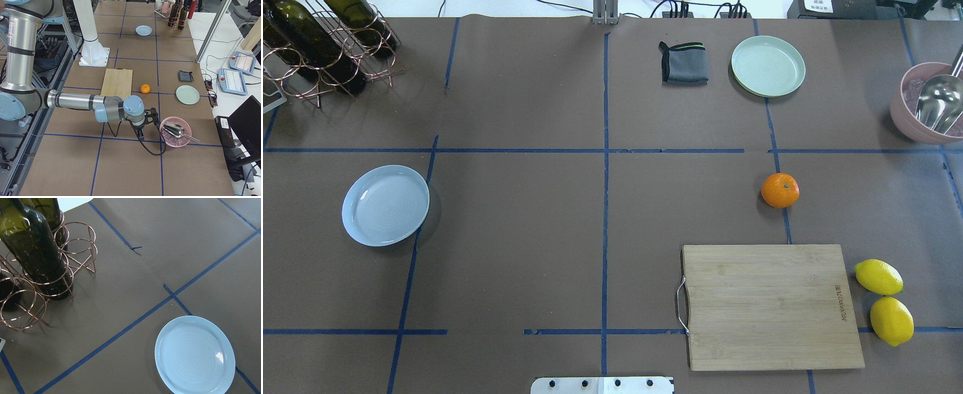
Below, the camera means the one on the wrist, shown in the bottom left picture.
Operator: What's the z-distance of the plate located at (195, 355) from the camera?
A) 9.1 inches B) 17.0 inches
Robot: B
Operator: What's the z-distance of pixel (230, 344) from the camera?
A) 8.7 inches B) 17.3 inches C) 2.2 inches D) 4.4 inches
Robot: B
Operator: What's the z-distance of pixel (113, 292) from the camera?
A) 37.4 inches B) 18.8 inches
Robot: B
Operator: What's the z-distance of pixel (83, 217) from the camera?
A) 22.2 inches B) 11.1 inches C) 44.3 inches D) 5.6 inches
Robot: A
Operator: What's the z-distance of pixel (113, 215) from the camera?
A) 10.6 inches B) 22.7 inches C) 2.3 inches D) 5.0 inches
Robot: B
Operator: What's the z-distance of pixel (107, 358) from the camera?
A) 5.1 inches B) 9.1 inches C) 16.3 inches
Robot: C
